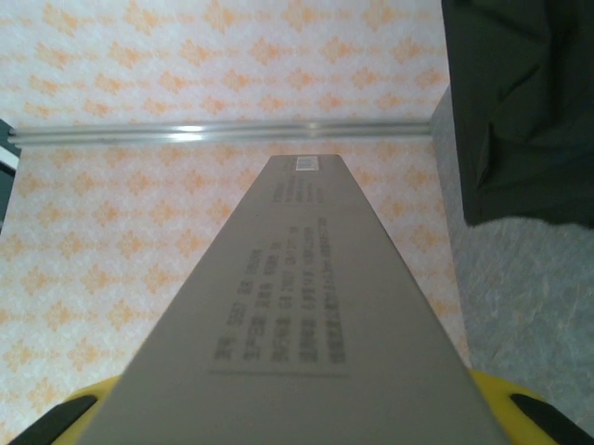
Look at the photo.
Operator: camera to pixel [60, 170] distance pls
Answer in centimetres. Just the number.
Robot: 81.5
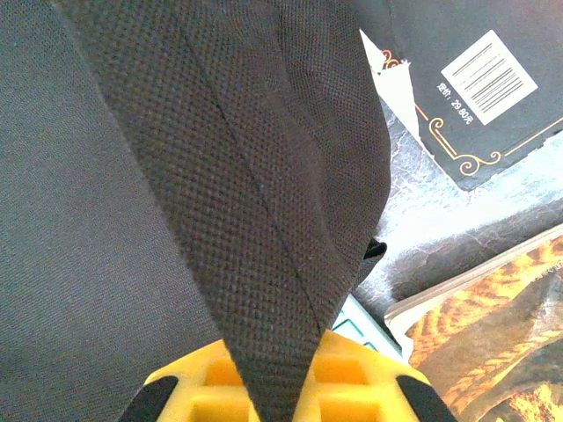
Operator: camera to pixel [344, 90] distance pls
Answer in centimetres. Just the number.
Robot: 13.6
